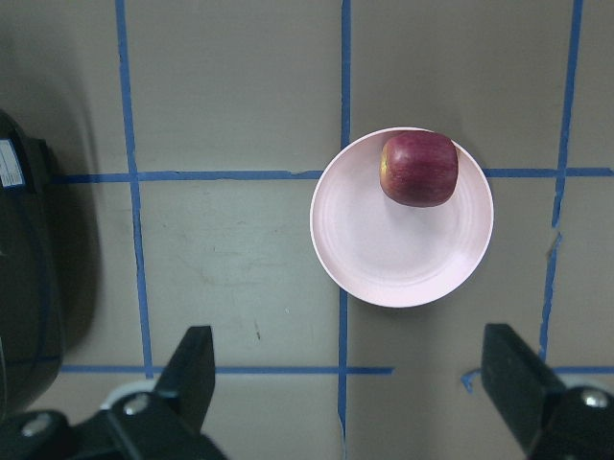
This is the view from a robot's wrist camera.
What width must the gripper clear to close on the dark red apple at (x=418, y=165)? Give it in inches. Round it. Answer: about 3 in
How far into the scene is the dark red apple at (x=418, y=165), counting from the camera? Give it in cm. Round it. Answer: about 42 cm
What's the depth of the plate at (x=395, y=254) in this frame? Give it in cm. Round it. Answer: about 52 cm
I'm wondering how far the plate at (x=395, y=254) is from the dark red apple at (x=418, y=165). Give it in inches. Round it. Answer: about 5 in
